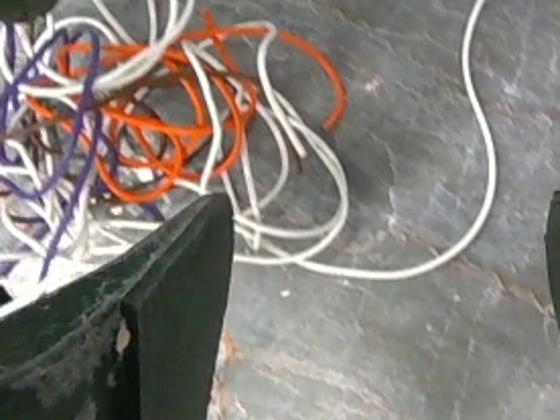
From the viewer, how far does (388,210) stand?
23.4cm

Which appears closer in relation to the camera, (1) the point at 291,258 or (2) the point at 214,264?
(2) the point at 214,264

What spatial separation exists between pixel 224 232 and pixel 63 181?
0.111 m

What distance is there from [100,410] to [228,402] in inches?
6.22

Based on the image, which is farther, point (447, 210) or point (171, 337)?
point (447, 210)

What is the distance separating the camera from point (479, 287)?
229mm

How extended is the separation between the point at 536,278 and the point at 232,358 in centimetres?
9.2

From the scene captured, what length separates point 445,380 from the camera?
0.232 metres

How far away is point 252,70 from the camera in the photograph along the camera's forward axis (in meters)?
0.242

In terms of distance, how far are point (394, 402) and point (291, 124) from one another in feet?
0.284

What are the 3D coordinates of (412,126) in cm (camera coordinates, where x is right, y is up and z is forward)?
(3.9, 2.5, 23.2)

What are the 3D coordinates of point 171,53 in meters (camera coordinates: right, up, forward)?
(-0.032, 0.047, 0.239)

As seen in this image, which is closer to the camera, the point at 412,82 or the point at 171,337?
the point at 171,337

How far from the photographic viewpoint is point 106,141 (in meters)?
0.236

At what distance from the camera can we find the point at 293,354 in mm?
241

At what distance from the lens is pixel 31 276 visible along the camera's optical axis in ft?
0.839

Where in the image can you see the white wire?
(469, 80)

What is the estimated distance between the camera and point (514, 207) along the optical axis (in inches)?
8.91
